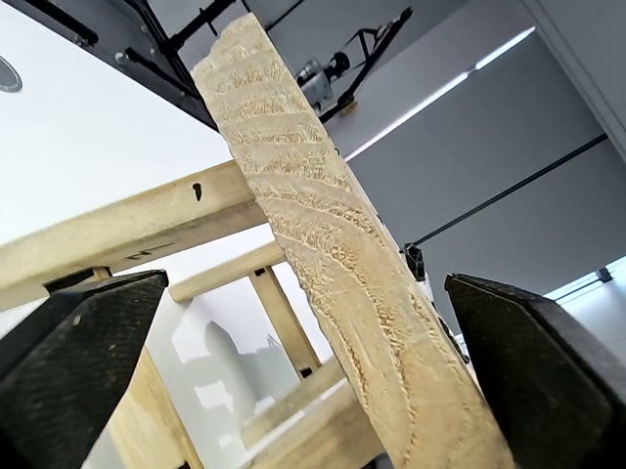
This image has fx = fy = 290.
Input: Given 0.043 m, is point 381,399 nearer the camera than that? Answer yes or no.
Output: No.
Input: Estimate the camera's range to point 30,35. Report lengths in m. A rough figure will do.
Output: 0.32 m.
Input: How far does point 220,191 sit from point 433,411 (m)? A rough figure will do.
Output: 0.10 m.
